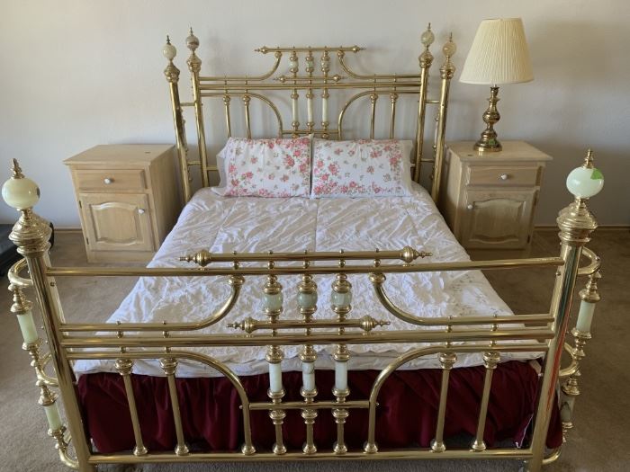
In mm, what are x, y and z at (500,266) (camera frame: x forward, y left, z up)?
(1261, -477, -78)

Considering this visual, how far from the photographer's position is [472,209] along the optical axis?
2.81m

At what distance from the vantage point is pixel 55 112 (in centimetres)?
317

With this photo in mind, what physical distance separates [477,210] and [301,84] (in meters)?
1.27

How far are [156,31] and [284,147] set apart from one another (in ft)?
3.53

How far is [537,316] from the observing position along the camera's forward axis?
1313 mm

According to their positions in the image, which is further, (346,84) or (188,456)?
(346,84)

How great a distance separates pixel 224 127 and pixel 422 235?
1.53m

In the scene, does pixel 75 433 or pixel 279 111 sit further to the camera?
pixel 279 111

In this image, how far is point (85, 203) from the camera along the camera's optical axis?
2875 mm

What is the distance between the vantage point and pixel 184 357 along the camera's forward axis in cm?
134

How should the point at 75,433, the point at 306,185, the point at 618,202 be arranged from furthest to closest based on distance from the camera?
the point at 618,202, the point at 306,185, the point at 75,433

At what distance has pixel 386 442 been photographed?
154cm

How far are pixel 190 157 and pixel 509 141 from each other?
205cm

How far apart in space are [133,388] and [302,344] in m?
0.56

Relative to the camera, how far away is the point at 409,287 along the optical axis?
1827 mm

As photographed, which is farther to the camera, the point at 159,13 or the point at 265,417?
the point at 159,13

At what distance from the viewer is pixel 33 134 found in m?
3.23

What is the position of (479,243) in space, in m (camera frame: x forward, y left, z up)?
(2.88, -0.96, -0.04)

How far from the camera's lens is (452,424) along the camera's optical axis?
154cm

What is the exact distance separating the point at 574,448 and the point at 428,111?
207 cm

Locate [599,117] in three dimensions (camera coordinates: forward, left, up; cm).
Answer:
(312, -181, 75)

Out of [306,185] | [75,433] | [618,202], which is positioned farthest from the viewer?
[618,202]
